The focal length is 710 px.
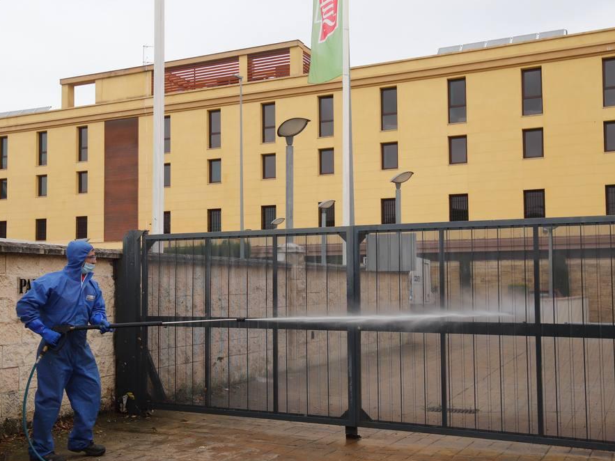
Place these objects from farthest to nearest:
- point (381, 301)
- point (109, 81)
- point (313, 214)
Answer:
1. point (109, 81)
2. point (313, 214)
3. point (381, 301)

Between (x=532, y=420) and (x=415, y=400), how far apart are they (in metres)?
1.02

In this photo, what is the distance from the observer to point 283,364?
737 centimetres

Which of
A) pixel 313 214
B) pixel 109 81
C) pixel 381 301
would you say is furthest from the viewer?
pixel 109 81

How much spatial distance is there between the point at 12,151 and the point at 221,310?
138 feet

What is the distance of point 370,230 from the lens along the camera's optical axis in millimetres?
7004

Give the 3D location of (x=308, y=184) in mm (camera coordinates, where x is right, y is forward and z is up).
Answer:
(14, 37978, 2412)

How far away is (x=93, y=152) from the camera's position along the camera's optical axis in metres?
43.1

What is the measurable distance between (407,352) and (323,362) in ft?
2.90

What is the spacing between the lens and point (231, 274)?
7.80 metres

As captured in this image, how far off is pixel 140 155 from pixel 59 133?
642 centimetres

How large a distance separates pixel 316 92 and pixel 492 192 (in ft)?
33.7

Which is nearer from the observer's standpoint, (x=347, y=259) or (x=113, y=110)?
(x=347, y=259)

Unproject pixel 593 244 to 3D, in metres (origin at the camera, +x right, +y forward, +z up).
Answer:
(2.45, 6.36, -0.12)

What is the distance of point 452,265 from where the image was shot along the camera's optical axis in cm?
671

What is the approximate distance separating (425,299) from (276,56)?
35.4 metres

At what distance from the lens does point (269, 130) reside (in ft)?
128

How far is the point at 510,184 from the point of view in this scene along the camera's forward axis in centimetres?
3465

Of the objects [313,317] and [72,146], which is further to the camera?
[72,146]

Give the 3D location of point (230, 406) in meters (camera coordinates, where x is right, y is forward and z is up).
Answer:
(-0.83, 7.56, -1.88)

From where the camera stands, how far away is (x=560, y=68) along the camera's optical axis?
33.6 meters

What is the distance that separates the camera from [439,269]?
6749 millimetres

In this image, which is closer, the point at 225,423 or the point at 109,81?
the point at 225,423
